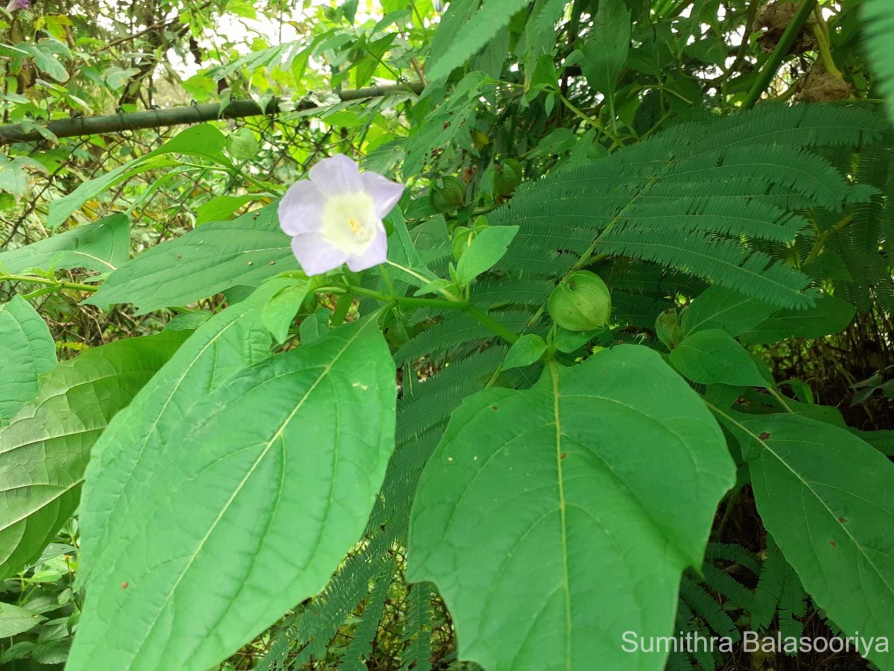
How wide does the green fruit located at (x=580, y=303) measure?

Approximately 2.1 cm.

teleop here, will the yellow flower center fit between the pads at 3.2 cm open? Answer yes or no.

Yes.

gripper aperture needed for the pale violet flower?

Approximately 3.8 cm.

